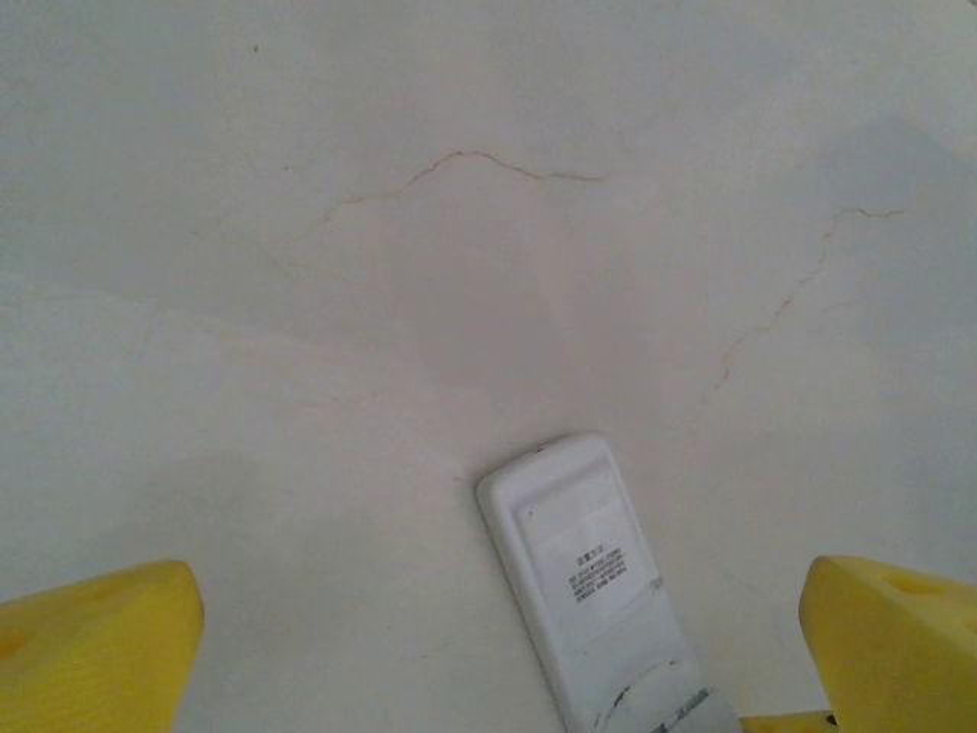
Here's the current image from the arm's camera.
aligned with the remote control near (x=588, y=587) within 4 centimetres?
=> nope
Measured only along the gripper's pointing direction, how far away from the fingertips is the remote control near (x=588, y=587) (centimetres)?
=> The remote control near (x=588, y=587): 8.9 centimetres.
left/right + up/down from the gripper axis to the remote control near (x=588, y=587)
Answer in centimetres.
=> You'd move 3.3 centimetres to the right and 9.1 centimetres down.
